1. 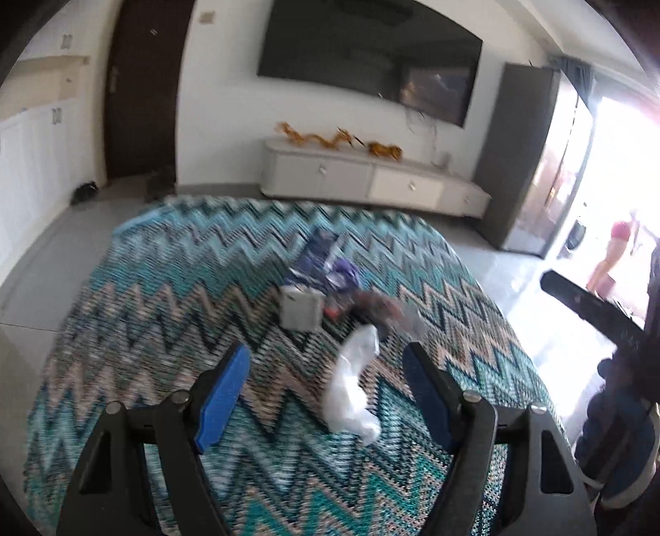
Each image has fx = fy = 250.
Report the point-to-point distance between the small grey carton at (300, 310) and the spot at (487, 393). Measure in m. 0.23 metres
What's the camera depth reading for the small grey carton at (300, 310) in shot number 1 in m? 0.23 metres
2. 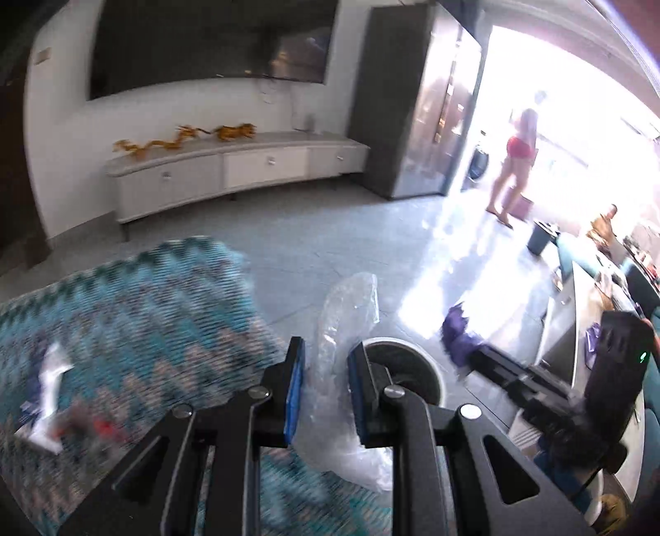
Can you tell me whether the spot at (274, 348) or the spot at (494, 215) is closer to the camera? The spot at (274, 348)
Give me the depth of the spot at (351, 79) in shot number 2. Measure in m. 1.63 metres
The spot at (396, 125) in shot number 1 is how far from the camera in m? 1.54 metres
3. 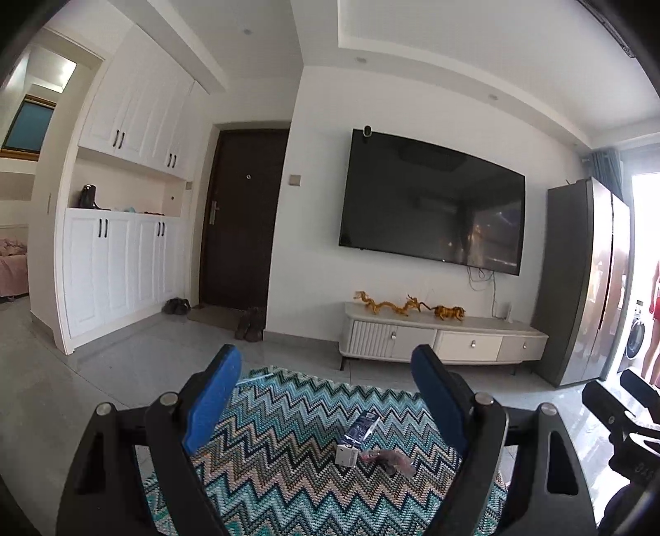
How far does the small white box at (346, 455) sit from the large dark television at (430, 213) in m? 1.74 metres
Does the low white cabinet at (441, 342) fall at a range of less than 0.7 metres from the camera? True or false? False
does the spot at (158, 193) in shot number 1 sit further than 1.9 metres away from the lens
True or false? False
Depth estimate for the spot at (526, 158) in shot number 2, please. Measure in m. 1.70 metres
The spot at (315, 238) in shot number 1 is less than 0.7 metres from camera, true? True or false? True
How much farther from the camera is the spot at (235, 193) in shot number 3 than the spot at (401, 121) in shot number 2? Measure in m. 0.93 metres
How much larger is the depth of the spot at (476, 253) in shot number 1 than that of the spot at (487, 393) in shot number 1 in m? 1.42 metres
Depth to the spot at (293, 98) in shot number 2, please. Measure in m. 1.48 metres
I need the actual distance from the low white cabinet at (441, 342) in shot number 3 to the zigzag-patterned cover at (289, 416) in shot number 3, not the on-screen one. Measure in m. 1.42 metres
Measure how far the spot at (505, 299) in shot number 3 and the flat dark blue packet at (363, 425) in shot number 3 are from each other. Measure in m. 2.05 metres
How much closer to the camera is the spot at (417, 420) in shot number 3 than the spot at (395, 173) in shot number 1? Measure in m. 0.97 metres
